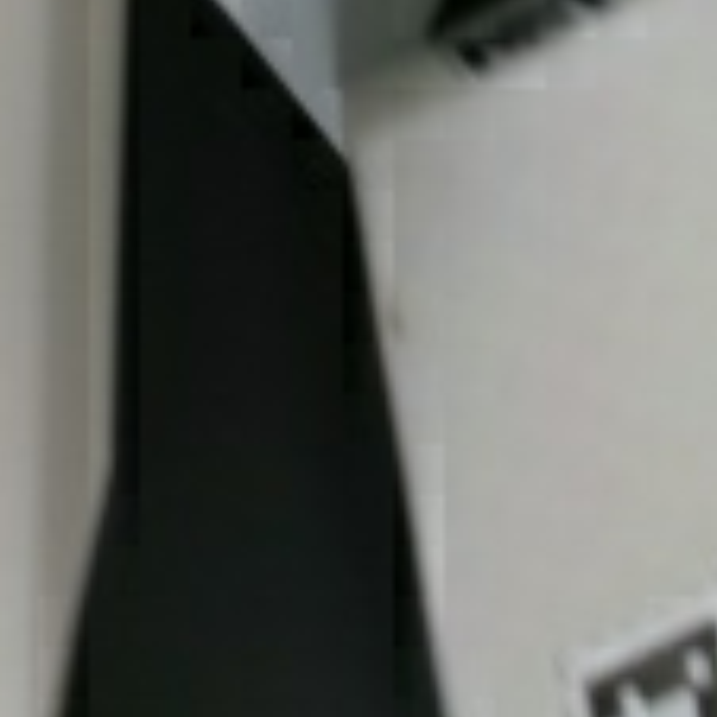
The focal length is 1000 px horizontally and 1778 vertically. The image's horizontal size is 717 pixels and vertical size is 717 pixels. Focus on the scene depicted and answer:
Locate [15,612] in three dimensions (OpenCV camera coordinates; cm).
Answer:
(-3.7, 1.5, 10.8)

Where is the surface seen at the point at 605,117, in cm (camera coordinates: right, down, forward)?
(3.3, -1.8, 13.7)

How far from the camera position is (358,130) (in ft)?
0.462

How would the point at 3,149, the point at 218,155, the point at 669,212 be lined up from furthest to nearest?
the point at 218,155, the point at 669,212, the point at 3,149

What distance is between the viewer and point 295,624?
0.580 ft

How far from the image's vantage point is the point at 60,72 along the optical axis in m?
0.107

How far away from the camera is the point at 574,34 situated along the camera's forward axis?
5.33 inches

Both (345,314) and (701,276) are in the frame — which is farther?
(345,314)

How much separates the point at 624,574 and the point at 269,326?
6.0 centimetres

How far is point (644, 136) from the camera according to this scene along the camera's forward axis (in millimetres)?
137

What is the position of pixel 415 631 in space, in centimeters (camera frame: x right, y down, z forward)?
(1.0, 2.7, 17.9)

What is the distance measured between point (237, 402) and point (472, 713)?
0.049 m

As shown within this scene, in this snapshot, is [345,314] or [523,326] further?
[345,314]

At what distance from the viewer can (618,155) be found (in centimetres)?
13.7

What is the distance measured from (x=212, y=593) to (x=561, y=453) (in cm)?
6.4

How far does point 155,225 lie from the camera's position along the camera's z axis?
0.163 m

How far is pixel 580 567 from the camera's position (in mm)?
146

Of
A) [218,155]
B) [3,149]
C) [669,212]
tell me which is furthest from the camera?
[218,155]

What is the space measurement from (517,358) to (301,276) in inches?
1.65

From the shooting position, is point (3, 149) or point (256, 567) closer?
point (3, 149)

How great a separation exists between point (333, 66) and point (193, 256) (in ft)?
0.096

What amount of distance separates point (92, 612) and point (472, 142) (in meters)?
0.083

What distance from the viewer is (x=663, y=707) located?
0.494ft
